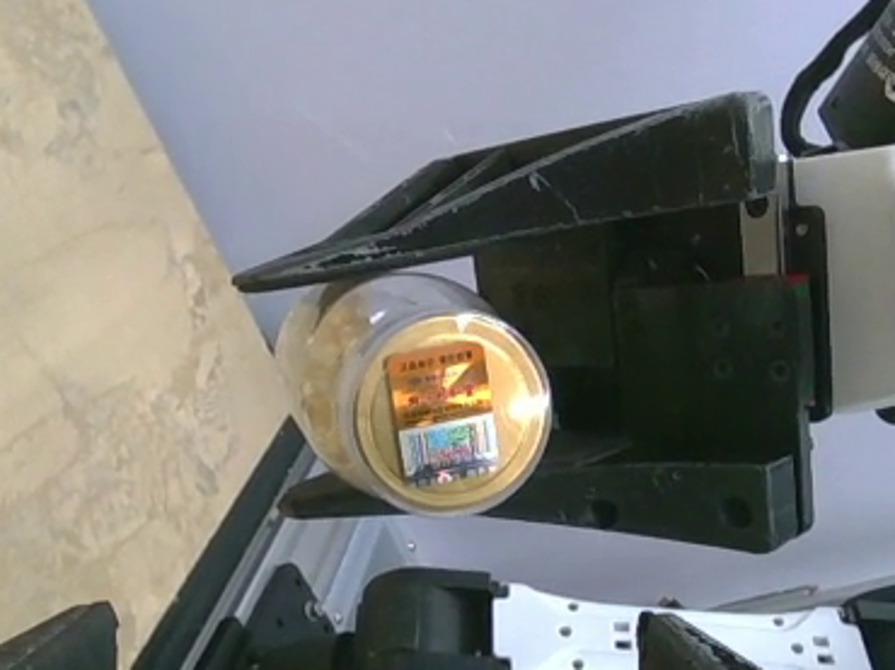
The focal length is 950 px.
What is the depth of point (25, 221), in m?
0.478
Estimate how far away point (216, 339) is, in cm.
62.5
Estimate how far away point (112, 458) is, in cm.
49.2
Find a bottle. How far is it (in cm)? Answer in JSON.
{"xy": [422, 405], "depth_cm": 17.5}
